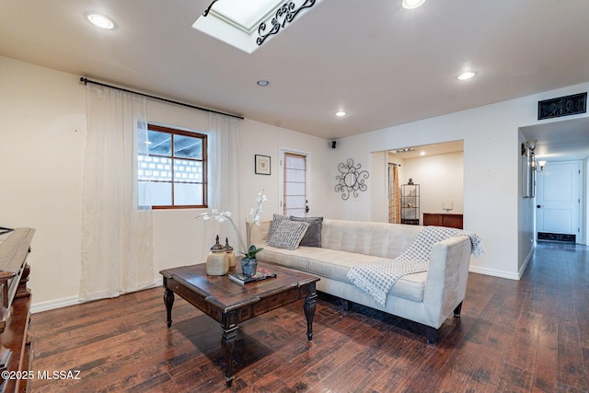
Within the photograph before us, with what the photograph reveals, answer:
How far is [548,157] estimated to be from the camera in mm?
6215

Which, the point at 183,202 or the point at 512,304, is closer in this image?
the point at 512,304

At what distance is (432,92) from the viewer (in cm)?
324

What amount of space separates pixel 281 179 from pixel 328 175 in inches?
54.2

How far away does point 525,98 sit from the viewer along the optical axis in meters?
3.39

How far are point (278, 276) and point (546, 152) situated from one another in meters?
6.50

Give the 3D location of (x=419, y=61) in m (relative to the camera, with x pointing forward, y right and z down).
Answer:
(2.50, 1.17, -1.27)

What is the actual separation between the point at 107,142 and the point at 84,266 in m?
1.36

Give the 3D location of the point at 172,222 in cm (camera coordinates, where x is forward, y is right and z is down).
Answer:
(346, -159, 34)

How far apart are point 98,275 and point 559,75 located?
5.38m

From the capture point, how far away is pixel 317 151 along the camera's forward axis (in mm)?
5578

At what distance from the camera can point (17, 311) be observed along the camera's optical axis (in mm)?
1340

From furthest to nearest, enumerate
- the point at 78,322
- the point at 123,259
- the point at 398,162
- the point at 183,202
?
the point at 398,162
the point at 183,202
the point at 123,259
the point at 78,322

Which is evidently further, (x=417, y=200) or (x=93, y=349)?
(x=417, y=200)

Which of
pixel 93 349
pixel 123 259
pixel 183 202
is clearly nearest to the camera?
pixel 93 349

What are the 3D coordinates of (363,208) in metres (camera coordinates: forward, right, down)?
(5.37, 1.39, 0.24)

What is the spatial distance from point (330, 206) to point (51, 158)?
459 cm

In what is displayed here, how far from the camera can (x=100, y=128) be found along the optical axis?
2.90m

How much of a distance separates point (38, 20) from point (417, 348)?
369 cm

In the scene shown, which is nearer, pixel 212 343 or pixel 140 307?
pixel 212 343

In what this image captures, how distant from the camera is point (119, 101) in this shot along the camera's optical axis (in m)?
3.01

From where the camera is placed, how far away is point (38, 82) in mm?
2615

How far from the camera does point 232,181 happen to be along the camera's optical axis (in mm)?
3949
